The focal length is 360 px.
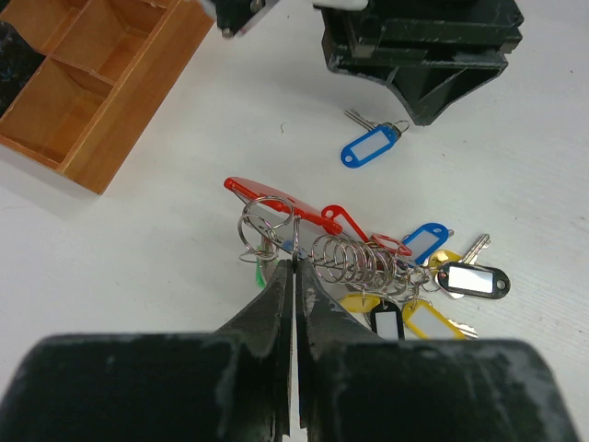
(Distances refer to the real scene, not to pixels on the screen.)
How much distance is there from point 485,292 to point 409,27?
0.18 m

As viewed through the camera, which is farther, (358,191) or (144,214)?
(144,214)

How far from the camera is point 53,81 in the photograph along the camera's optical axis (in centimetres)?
32.5

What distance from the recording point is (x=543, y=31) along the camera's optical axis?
0.31 m

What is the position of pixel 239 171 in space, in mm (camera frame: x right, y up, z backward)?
(-52, 42, -309)

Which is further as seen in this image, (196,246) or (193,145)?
(193,145)

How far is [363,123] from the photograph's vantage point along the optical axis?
30.5cm

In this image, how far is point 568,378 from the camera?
0.760ft

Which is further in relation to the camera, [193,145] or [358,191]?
[193,145]

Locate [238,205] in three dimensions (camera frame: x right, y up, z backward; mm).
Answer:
(-51, 12, -300)

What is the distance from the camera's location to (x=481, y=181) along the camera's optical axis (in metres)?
0.28

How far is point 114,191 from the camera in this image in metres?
0.32

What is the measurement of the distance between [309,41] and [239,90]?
0.08 m

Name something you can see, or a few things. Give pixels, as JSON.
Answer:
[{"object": "silvery wire keyring", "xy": [354, 262]}]

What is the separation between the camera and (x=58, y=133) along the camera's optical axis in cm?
34.4

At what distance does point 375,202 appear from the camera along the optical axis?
284 mm

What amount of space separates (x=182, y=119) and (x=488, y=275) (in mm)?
288

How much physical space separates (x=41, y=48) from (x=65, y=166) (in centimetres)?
19.0
